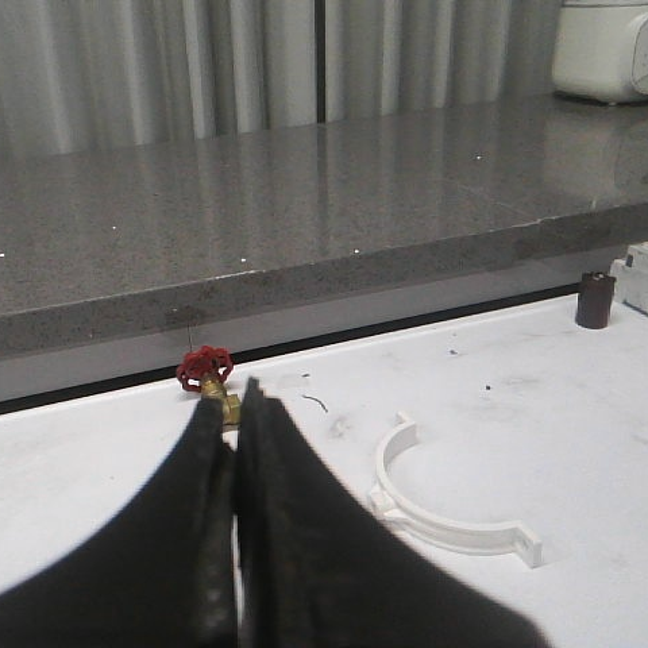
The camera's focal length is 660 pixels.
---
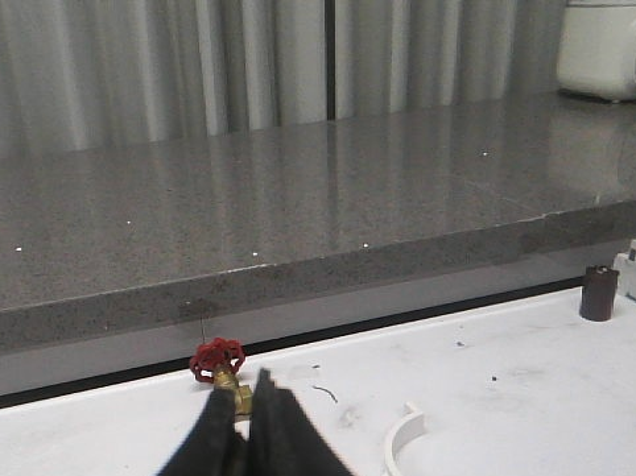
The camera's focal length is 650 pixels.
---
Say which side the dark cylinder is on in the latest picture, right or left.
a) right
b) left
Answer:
a) right
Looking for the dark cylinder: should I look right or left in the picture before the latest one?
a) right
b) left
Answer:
a) right
